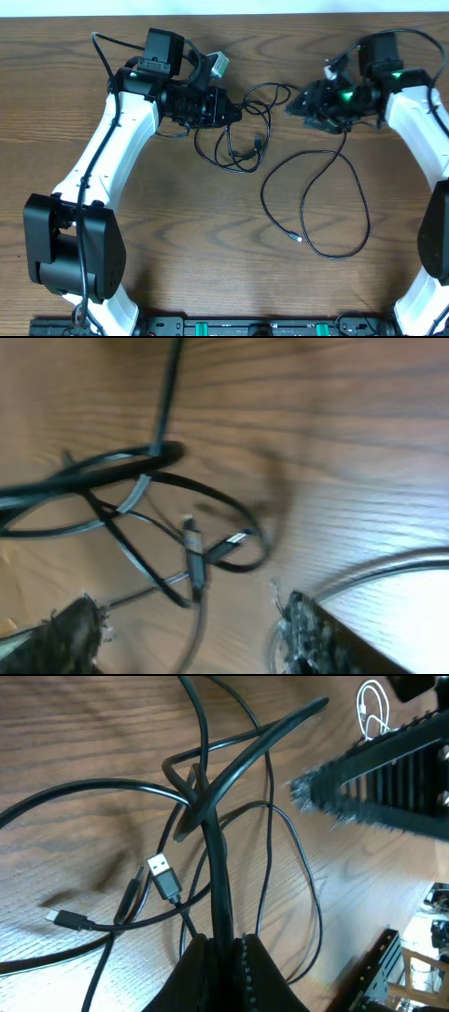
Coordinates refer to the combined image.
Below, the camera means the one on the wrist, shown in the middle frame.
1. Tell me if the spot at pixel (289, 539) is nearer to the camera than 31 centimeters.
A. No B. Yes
B. Yes
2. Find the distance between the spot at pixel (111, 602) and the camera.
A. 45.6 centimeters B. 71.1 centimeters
A. 45.6 centimeters
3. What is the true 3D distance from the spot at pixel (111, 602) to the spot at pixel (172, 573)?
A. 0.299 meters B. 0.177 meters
B. 0.177 meters
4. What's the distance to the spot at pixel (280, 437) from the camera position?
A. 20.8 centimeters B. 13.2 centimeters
A. 20.8 centimeters
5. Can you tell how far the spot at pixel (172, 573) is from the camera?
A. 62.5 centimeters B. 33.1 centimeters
B. 33.1 centimeters
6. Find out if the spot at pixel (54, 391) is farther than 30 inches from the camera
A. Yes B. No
B. No
